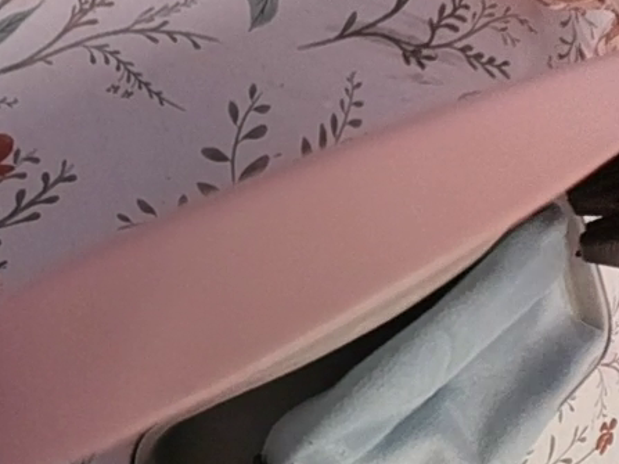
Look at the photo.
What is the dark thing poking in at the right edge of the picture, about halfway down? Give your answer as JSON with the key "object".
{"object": "gripper finger"}
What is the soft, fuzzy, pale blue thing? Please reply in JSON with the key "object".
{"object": "cloth"}
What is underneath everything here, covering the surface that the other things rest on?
A white covering with a leafy floral print
What's the distance to the smooth matte pink lid located at column 291, row 281 from the camera position?
4.3 cm
